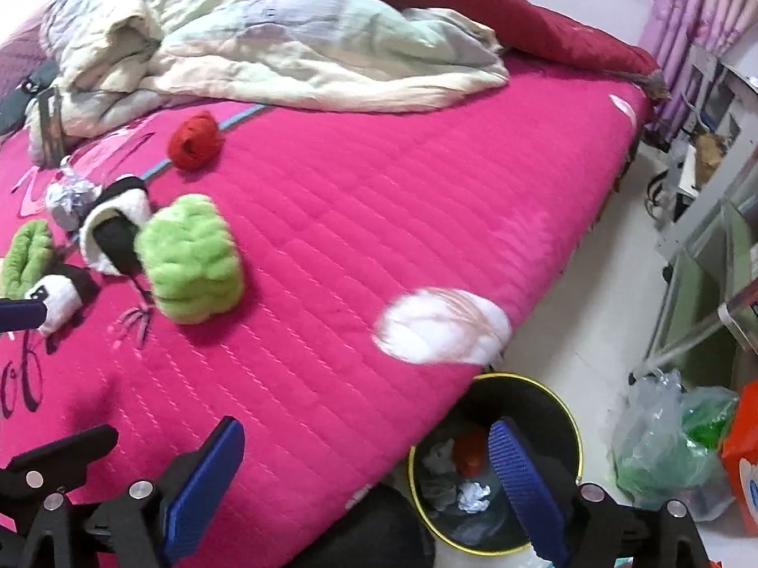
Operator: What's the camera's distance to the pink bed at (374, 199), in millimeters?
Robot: 242
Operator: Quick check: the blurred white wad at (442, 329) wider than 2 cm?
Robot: yep
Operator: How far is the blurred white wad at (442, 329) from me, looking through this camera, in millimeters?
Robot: 216
